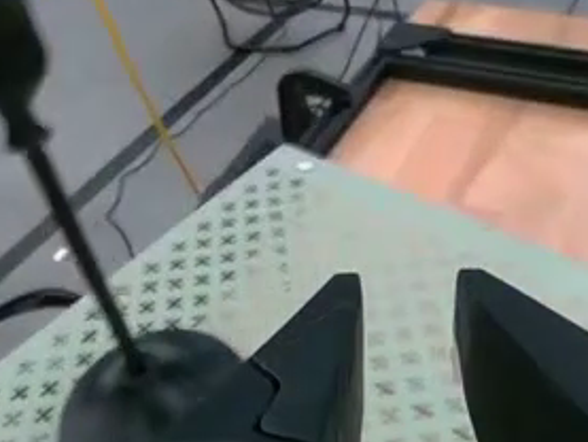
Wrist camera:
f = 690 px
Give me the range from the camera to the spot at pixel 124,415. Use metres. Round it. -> Depth: 0.24 m.
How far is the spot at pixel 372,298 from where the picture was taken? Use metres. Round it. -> Roughly 0.28 m.
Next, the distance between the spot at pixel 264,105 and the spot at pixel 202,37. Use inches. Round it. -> Somewhere around 24 in.
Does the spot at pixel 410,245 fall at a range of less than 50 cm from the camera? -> Yes.
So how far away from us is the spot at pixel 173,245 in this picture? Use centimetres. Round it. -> The spot at pixel 173,245 sits about 32 cm away.
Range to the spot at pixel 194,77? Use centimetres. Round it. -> The spot at pixel 194,77 sits about 245 cm away.
